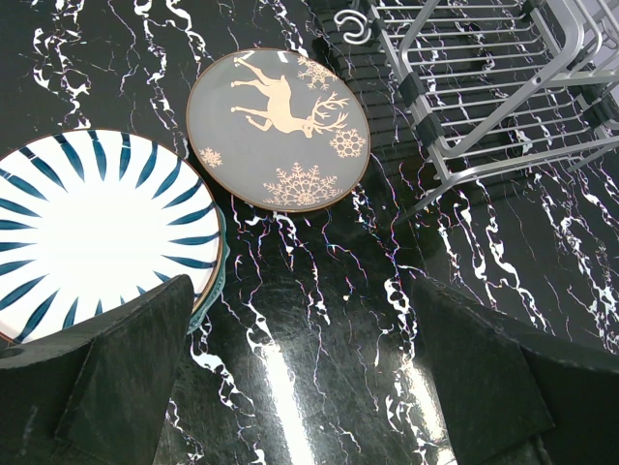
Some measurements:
Which is closer to the gripper's jaws: the striped plate located at 106,215, or the deer motif located at 278,116?
Answer:
It's the striped plate.
